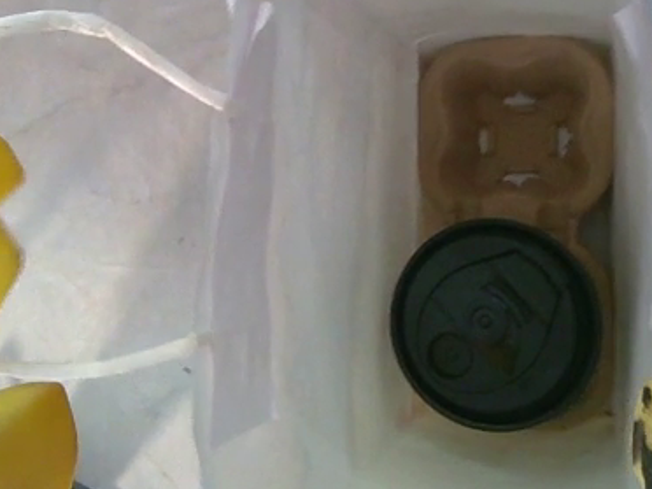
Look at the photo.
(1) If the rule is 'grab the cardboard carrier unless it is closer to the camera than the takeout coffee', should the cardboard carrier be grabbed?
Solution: yes
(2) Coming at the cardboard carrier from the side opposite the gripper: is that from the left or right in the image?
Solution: right
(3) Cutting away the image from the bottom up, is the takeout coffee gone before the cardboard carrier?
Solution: yes
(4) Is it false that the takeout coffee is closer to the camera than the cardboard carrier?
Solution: no
